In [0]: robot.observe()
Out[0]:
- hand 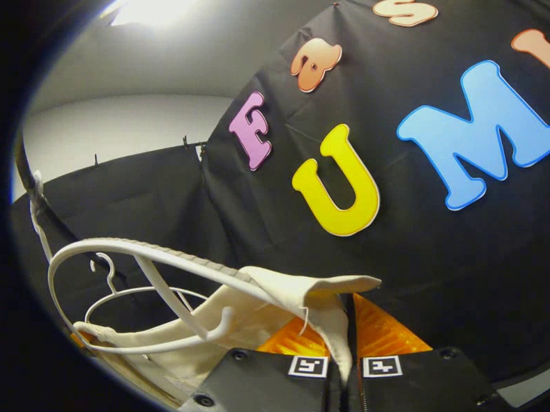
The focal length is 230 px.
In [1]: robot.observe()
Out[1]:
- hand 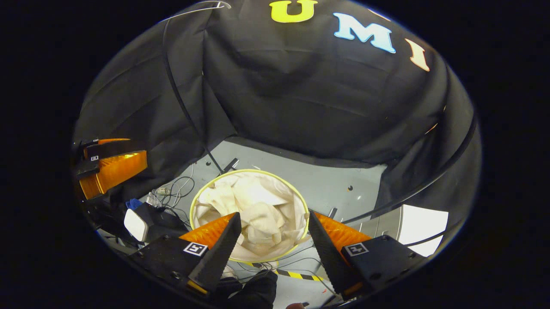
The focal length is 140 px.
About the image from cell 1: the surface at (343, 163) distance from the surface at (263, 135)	0.648 m.
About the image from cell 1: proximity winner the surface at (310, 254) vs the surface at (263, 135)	The surface at (310, 254).
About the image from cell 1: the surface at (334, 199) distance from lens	0.781 m.
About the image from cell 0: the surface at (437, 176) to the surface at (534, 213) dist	0.251 m.
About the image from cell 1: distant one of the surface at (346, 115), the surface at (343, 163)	The surface at (343, 163).
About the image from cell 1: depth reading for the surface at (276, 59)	0.509 m.
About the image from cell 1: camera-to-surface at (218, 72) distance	0.639 m.
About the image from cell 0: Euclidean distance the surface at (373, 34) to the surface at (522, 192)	0.625 m.
